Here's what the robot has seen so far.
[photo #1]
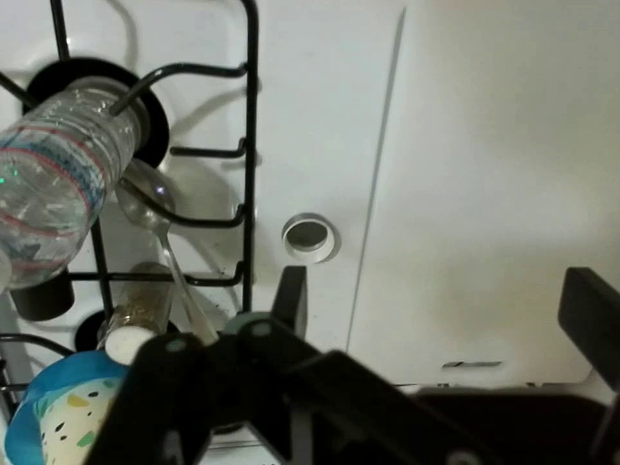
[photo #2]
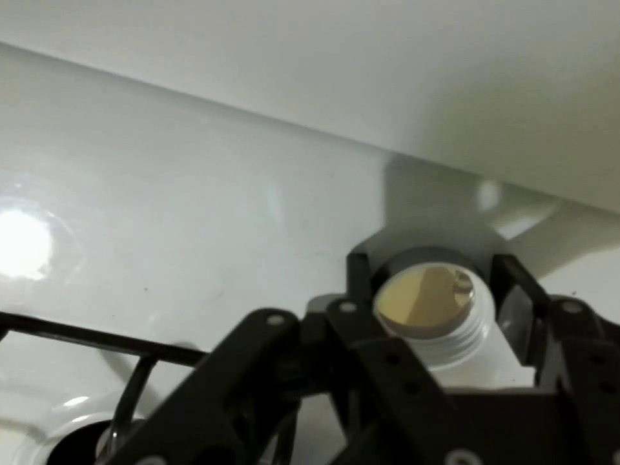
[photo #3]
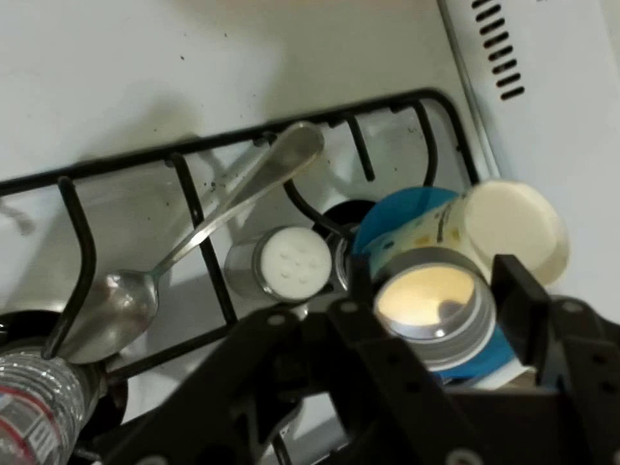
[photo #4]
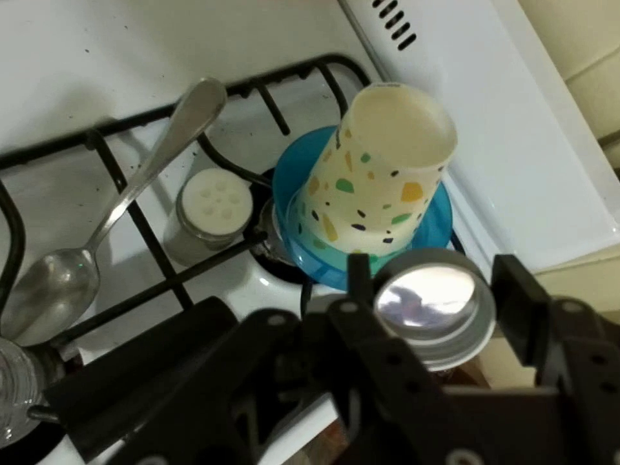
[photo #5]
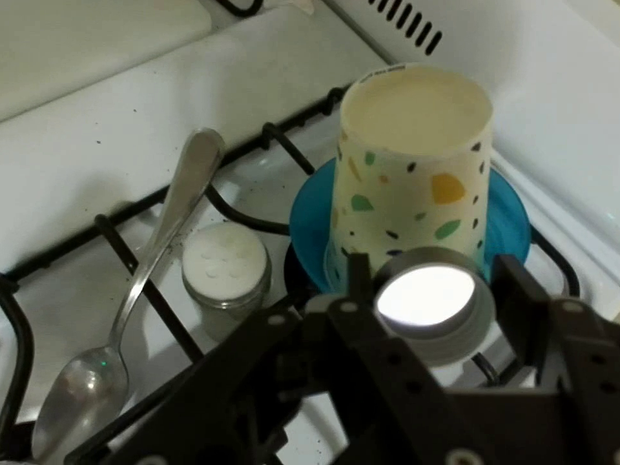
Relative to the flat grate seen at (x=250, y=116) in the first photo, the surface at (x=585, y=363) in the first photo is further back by seventeen centimetres.
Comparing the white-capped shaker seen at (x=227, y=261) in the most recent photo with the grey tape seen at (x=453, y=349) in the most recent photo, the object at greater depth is the white-capped shaker.
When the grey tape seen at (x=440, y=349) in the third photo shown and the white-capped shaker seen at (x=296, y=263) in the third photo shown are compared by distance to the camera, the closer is the grey tape.
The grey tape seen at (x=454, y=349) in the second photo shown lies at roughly seventeen centimetres from the camera.
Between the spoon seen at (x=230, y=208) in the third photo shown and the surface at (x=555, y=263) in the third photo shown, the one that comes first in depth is the surface at (x=555, y=263) in the third photo shown.
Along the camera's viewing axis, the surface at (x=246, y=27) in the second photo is thirteen centimetres out.
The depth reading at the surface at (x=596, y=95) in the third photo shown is thirty-one centimetres.
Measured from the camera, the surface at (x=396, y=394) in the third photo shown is nine centimetres away.
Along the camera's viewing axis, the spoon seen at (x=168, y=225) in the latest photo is twenty-six centimetres out.
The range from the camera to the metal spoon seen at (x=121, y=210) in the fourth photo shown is twenty-nine centimetres.
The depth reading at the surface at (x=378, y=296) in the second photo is sixteen centimetres.
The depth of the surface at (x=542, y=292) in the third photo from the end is thirteen centimetres.
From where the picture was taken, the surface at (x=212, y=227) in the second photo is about sixteen centimetres away.
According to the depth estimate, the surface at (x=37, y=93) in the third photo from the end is twenty-seven centimetres from the camera.
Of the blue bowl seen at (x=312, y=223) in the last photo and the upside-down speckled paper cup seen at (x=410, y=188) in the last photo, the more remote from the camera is the blue bowl.
